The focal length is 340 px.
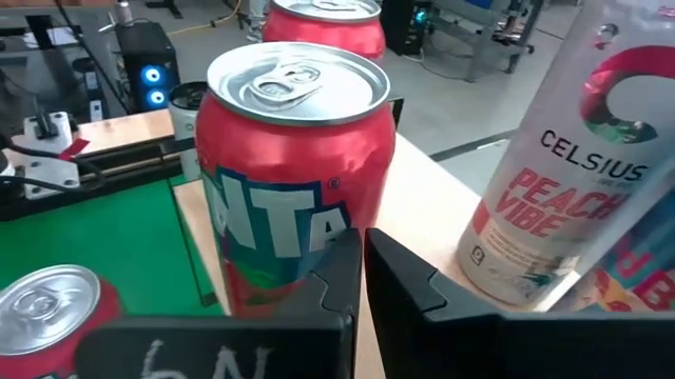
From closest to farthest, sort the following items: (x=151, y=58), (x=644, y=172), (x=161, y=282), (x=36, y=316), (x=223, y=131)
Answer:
(x=223, y=131)
(x=644, y=172)
(x=36, y=316)
(x=161, y=282)
(x=151, y=58)

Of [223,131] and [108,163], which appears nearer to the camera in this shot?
[223,131]

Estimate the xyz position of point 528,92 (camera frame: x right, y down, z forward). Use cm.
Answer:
(161.6, -78.4, 283.2)

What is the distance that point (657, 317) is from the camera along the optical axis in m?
0.035

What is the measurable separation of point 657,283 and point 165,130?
580mm

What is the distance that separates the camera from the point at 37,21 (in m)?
2.237

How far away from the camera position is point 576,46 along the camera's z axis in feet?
0.399

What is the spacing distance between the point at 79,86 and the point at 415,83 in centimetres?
225.3

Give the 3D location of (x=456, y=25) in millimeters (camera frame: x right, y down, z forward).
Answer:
(1108, -1472, 3117)

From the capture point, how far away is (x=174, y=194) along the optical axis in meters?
0.232

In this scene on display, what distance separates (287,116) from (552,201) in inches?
4.68

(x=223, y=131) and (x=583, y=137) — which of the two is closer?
(x=223, y=131)

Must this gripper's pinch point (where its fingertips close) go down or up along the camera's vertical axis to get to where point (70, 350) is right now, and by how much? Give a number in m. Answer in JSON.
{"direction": "down", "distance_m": 0.070}

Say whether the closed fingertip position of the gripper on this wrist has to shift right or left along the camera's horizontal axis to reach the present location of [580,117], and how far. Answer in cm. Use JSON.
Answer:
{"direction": "right", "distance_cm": 7.9}

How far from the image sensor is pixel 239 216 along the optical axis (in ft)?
0.335

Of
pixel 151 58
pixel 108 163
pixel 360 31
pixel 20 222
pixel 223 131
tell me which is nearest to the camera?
pixel 223 131

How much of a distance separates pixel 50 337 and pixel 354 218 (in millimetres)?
185

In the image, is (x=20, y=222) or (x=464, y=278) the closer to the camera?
(x=464, y=278)

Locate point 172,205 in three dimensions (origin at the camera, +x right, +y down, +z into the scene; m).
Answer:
(-0.200, 0.024, 0.417)

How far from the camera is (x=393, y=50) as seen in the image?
321.8 cm

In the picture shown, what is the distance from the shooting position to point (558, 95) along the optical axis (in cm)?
13.0

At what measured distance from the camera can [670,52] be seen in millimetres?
100

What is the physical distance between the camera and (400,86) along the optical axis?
105.70 inches

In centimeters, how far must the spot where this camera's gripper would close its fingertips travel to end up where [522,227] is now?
9.0

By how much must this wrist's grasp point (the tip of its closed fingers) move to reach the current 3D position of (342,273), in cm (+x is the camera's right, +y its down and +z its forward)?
(-0.9, 0.0, -3.5)

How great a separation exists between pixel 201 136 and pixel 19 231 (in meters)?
0.413
